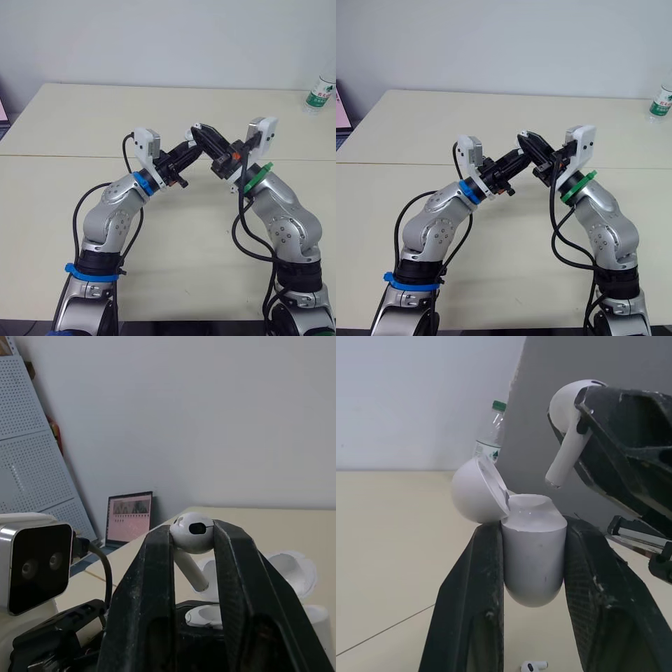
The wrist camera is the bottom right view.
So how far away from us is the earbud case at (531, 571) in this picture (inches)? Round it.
3 inches
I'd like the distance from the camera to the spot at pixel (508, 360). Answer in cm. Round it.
82 centimetres
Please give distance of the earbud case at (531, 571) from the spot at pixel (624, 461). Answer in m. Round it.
0.04 metres
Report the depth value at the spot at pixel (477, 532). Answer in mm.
81 millimetres
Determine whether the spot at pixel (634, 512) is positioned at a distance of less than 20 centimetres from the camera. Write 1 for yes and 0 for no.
1
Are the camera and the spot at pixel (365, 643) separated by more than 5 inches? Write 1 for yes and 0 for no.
1
